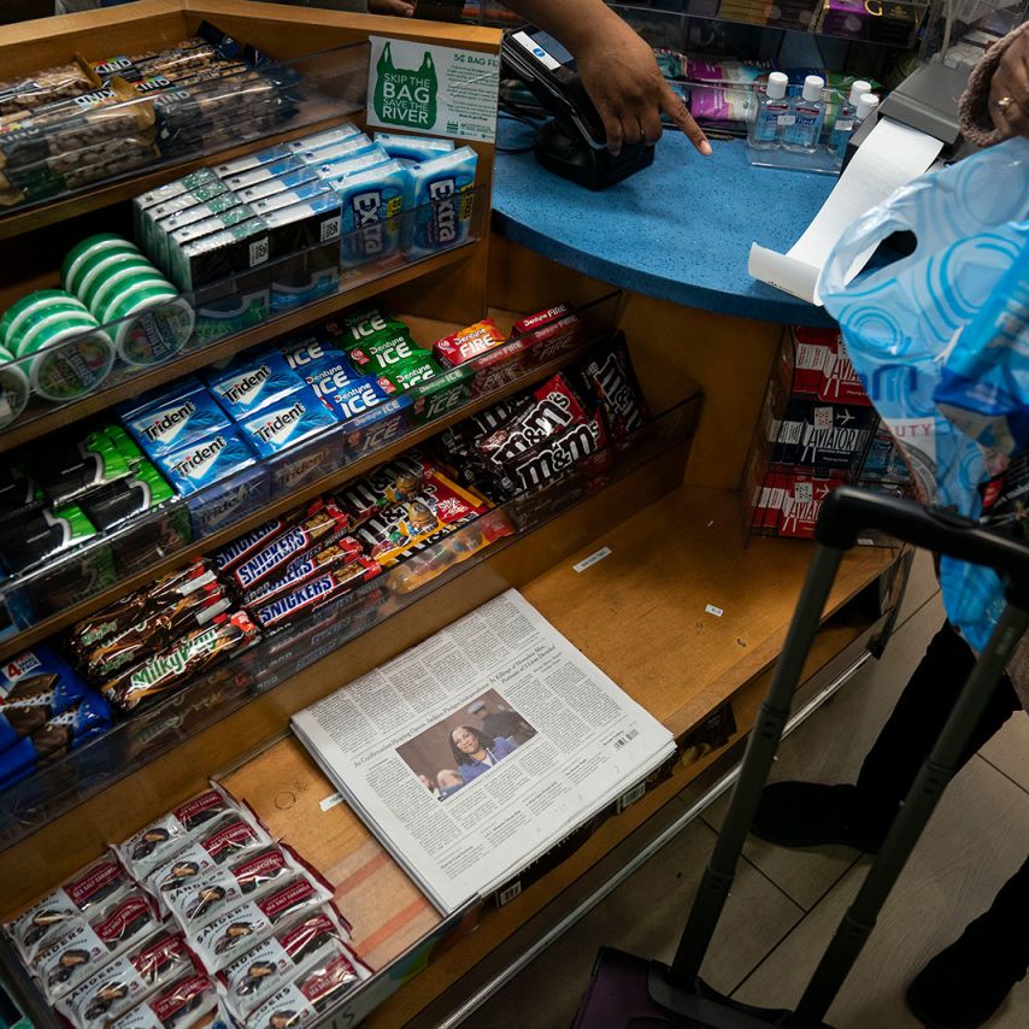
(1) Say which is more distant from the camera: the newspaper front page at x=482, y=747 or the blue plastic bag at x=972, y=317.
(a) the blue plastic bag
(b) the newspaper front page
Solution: (b) the newspaper front page
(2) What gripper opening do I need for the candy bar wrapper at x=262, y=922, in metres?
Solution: 0.04m.
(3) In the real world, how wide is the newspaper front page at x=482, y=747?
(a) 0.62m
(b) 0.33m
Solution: (b) 0.33m
